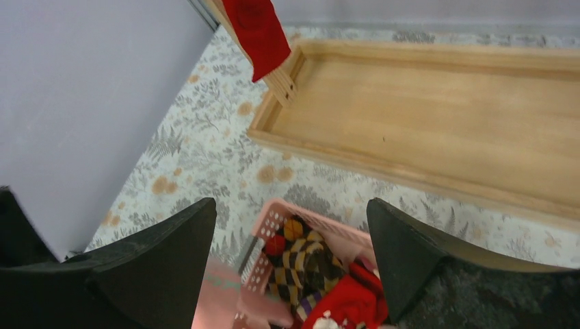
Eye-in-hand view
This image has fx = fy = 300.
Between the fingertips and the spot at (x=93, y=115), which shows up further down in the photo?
The fingertips.

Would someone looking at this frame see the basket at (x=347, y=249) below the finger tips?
Yes.

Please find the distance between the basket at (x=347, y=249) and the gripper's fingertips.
338 millimetres.

